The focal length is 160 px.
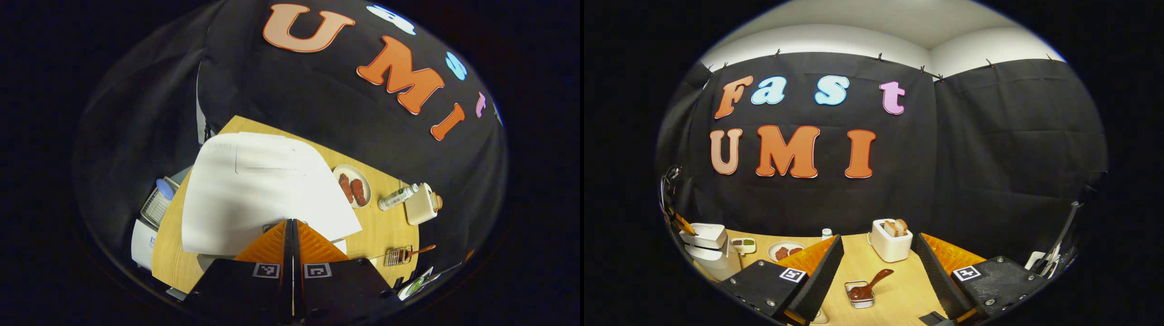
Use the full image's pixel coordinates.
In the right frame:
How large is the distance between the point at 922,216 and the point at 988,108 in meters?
0.952

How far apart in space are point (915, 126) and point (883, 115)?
0.791 feet

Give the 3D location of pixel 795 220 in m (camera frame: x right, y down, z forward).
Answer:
(-0.460, 0.371, 0.748)

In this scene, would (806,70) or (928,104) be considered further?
(928,104)

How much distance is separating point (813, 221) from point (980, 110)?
4.145ft

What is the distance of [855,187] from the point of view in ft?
2.853

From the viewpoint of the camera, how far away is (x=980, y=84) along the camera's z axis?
0.698m

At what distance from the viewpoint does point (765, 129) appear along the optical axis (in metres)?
0.658

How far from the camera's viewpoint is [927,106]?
1.039 m

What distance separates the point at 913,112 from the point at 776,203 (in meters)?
1.099

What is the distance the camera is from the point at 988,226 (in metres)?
0.590

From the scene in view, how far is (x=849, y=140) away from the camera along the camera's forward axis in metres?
0.846

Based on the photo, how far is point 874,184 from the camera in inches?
35.83

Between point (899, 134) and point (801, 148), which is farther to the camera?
point (899, 134)

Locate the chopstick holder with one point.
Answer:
(860,294)

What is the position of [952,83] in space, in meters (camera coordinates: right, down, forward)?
(0.596, -0.705, 0.913)

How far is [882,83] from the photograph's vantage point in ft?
2.987

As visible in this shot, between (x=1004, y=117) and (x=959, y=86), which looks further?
(x=959, y=86)
